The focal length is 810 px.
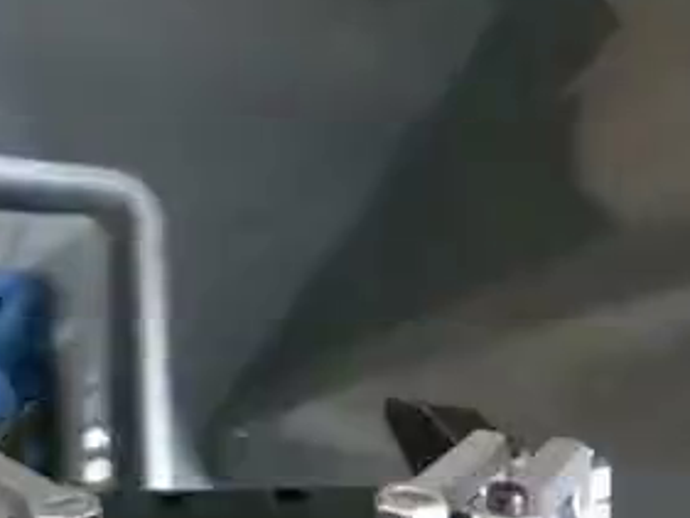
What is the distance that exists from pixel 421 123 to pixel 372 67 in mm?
76

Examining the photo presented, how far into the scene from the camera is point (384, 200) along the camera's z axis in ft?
2.56

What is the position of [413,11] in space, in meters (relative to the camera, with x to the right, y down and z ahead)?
(0.070, -0.266, 0.891)

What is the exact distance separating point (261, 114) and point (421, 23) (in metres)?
0.24

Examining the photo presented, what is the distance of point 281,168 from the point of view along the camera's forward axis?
29.19 inches

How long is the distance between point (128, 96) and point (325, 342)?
0.898 feet

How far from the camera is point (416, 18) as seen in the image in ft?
2.91

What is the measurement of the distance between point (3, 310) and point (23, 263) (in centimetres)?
3.0

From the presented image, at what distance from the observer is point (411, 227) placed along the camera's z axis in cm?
78.3

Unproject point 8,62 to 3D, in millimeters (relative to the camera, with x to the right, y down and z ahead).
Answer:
(-286, -168, 648)

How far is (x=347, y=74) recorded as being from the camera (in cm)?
81.7

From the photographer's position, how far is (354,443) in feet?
2.23

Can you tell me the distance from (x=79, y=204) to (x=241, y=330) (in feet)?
0.96

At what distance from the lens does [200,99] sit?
72.7 cm

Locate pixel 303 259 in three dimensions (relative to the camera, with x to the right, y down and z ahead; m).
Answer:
(-0.039, 0.000, 0.718)

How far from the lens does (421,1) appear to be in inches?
35.47

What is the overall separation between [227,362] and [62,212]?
0.925 ft

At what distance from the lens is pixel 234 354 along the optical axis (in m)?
0.66
